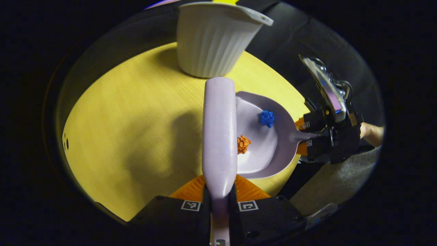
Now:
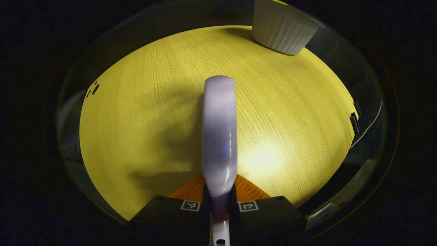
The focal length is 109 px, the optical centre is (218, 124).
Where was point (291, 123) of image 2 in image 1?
hidden
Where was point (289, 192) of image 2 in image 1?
hidden
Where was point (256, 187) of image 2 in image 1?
on the gripper
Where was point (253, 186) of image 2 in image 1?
on the gripper
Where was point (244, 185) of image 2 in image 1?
on the gripper
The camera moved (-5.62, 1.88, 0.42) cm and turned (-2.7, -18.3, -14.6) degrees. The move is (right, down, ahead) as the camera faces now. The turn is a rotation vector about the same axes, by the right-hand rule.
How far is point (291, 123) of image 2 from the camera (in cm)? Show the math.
Same point in image 1: hidden, so can't triangulate
Depth by eye ≈ 15.7 cm
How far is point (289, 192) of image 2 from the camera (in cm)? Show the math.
Same point in image 1: hidden, so can't triangulate
Depth by eye ≈ 12.4 cm
